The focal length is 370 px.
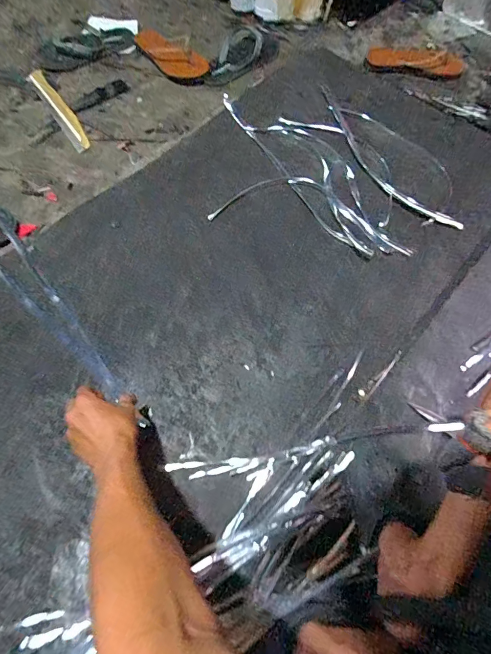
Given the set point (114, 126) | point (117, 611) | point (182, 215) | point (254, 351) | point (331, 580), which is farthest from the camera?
point (114, 126)

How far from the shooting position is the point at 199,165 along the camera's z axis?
83.5 cm

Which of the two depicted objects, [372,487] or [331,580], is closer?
[331,580]

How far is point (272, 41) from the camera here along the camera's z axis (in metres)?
1.015

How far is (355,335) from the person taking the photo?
0.697 meters

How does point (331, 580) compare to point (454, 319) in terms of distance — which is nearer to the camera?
point (331, 580)

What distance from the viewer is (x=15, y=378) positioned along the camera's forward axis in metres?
0.627

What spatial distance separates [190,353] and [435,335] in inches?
17.99

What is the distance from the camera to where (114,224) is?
2.464ft

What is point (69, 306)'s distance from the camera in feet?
2.249

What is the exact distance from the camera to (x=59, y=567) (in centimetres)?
50.7

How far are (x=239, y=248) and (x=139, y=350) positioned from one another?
0.930 ft

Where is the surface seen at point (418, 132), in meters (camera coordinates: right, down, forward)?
(0.393, -0.441, 0.846)

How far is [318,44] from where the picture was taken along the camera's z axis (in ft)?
3.283

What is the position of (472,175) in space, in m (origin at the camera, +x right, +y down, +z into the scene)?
(0.482, -0.322, 0.792)

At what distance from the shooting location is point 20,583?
505 millimetres

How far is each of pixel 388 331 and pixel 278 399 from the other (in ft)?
0.816

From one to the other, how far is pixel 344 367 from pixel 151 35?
3.395 ft

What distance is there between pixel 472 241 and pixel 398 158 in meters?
0.251

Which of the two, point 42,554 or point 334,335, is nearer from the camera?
point 42,554

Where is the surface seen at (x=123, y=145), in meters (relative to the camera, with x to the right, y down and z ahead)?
(-0.288, -0.428, 0.878)

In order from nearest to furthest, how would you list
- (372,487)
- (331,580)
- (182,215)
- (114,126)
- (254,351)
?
(331,580) < (372,487) < (254,351) < (182,215) < (114,126)

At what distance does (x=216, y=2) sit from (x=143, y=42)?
1.084 feet
